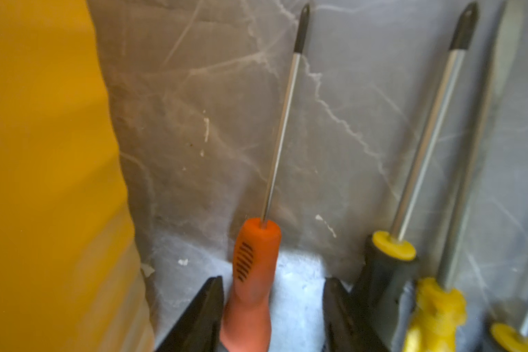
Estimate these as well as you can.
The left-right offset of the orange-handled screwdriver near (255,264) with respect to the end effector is 4 millimetres to the left.
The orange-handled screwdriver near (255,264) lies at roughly 89 millimetres from the camera.
